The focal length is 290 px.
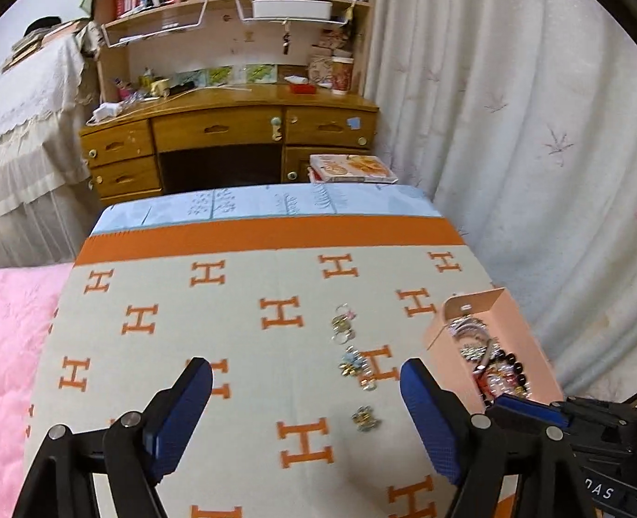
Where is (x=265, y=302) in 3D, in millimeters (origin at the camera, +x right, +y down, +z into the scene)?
(-63, 50, 328)

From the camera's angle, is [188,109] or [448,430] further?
[188,109]

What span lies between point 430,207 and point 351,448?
470 mm

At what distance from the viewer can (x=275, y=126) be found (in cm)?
94.8

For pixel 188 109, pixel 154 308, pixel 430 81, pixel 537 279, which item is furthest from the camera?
pixel 188 109

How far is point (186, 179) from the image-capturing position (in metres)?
1.083

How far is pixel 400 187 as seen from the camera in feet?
1.929

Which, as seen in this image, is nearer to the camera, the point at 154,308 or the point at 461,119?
the point at 154,308

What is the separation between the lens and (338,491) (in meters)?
0.182

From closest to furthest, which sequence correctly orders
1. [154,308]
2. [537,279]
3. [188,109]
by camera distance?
1. [154,308]
2. [537,279]
3. [188,109]

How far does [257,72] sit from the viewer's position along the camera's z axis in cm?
121.9

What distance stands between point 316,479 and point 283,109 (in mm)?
1033

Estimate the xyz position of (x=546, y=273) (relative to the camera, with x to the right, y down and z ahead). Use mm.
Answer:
(428, 13, 406)

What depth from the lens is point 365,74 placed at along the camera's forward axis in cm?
104.4

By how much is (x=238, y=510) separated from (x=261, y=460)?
0.175 feet

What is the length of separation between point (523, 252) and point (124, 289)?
0.659 meters

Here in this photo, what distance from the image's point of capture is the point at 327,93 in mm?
1067

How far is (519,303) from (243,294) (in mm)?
531

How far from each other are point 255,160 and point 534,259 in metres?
0.985

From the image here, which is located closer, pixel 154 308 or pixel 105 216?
pixel 154 308

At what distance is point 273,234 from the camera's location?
16.62 inches

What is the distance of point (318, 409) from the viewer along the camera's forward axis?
239 mm

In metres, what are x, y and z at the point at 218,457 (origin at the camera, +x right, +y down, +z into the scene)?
(-0.086, 0.172, 0.193)
